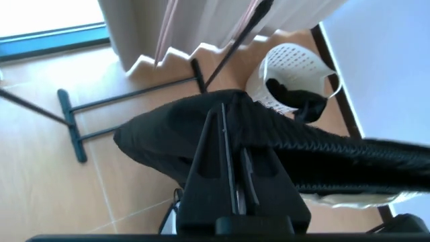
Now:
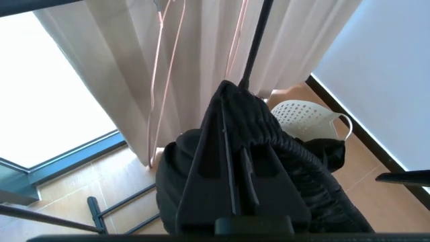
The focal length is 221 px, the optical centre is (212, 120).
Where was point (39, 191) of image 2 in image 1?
[1, 69]
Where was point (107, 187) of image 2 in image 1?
[81, 84]
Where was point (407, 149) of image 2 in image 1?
[373, 121]
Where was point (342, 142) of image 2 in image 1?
[326, 99]
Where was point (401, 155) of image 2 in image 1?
[365, 124]
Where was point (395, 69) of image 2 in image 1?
[404, 41]
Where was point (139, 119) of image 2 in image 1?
[129, 16]
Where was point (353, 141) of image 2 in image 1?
[331, 102]
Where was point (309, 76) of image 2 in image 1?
[316, 25]
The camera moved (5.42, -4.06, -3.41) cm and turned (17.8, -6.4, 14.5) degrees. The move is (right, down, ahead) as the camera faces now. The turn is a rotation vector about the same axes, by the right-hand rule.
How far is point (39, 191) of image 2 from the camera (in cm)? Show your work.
Same point in image 1: (1, 69)
Lens distortion: small
Without the rotation = (1, 69) rotated by (-17.8, 6.4, -14.5) degrees = (44, 186)
Parallax in x = 44 - 39 = 5 px, too small to triangulate
Depth ~ 124.1 cm
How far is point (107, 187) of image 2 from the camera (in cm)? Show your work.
Same point in image 1: (81, 84)
Lens distortion: small
Without the rotation = (81, 84) rotated by (-17.8, 6.4, -14.5) degrees = (114, 182)
Parallax in x = 114 - 107 = 7 px, too small to triangulate
Depth ~ 128.0 cm
